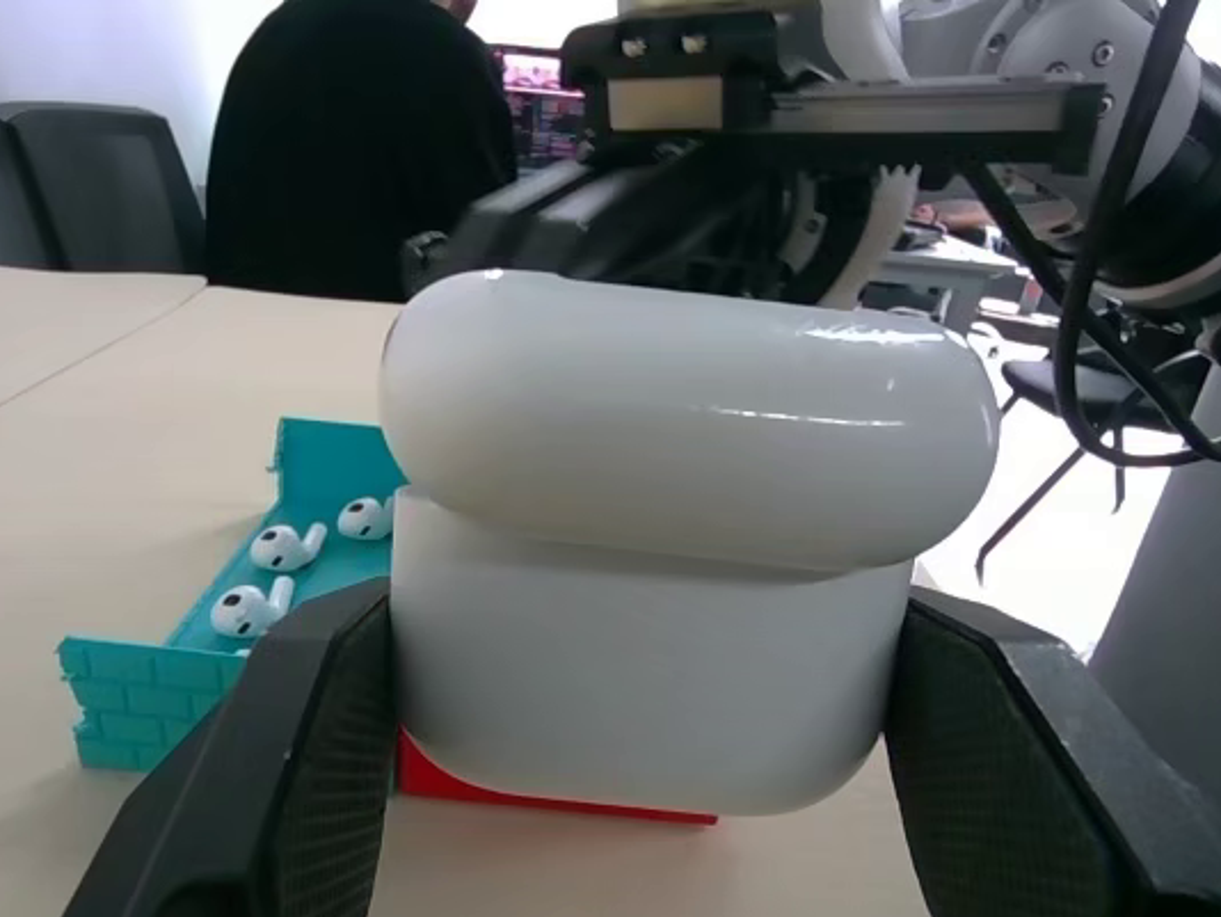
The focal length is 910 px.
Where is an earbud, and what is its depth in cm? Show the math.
Pixel: (280, 549)
Opposite edges: (250, 551), (320, 547)
Span in the image = sqrt((320 - 250)^2 + (551 - 547)^2) = 70 px
Actual span ≈ 2.5 cm
Depth = focal length * actual span / span in the image = 910 * 2.5 / 70 = 32.5 cm
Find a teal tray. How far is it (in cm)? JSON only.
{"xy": [142, 696], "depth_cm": 23.0}
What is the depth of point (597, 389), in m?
0.07
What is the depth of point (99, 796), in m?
0.24
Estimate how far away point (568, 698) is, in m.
0.09
